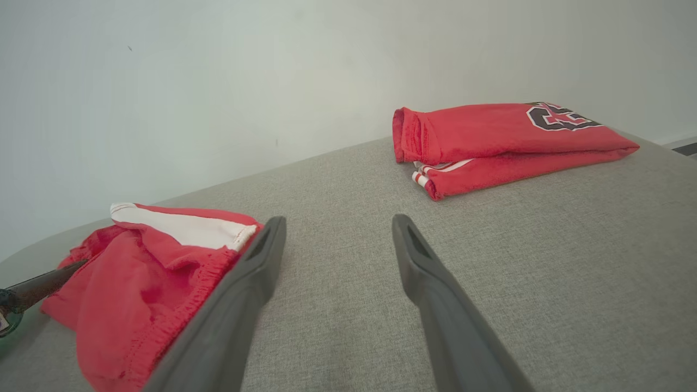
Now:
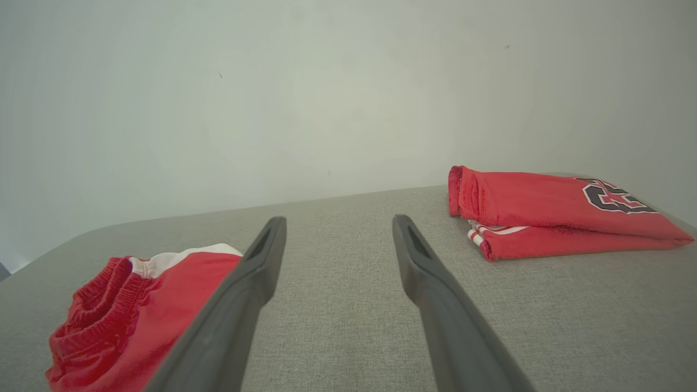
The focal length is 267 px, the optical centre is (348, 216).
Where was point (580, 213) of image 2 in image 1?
[525, 137]
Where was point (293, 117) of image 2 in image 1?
[222, 85]
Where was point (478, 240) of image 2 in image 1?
[423, 181]
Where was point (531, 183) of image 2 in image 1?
[474, 115]
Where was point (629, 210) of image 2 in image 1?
[574, 127]
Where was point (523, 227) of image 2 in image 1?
[467, 161]
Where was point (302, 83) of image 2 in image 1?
[223, 43]
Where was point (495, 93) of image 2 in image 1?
[435, 30]
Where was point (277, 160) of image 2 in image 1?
[215, 136]
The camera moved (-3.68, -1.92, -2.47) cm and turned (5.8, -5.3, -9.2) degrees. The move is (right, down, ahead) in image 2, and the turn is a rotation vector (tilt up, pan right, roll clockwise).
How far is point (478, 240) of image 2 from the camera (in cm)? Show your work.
Same point in image 1: (423, 181)
Lens distortion: small
With the camera's turn undone = (423, 181) rotated by (-5.8, 5.3, 9.2) degrees = (452, 222)
Disparity in x = 452 − 478 = -26 px
Pixels from centre = 452 − 348 = 104 px
Depth = (focal length × move right − pixels from centre × move ahead) / disparity = (267 × (-3.68) − 104 × (-2.47)) / (-26) = (-982.56 − (-256.88)) / (-26) = -725.68 / (-26) = 27.9 cm
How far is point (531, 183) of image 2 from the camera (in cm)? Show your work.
Same point in image 1: (474, 115)
Lens distortion: small
With the camera's turn undone = (474, 115) rotated by (-5.8, 5.3, 9.2) degrees = (514, 164)
Disparity in y = 164 − 183 = -19 px
Pixels from centre = 164 − 216 = -52 px
Depth = (focal length × move down − pixels from centre × move ahead) / disparity = (267 × (-1.92) − (-52) × (-2.47)) / (-19) = (-512.64 − 128.44) / (-19) = -641.08 / (-19) = 33.7 cm
